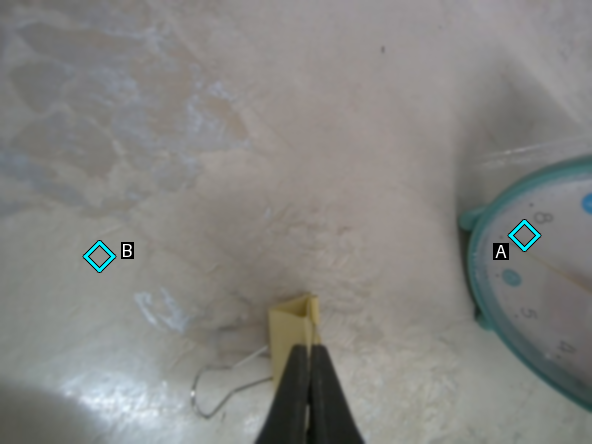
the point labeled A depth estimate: 0.132 m
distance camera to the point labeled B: 0.104 m
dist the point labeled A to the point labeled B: 0.207 m
